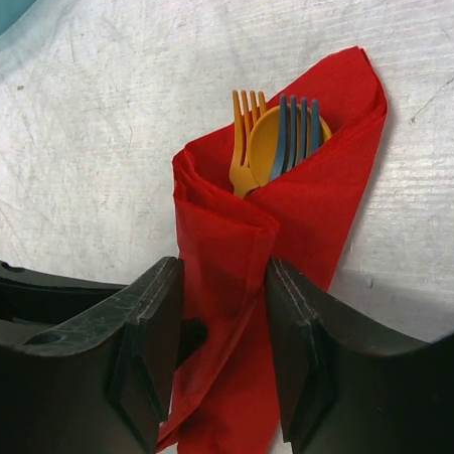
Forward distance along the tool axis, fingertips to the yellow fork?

About 54 mm.

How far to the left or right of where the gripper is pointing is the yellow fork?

Right by 11 mm.

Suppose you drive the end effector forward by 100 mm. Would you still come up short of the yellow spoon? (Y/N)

N.

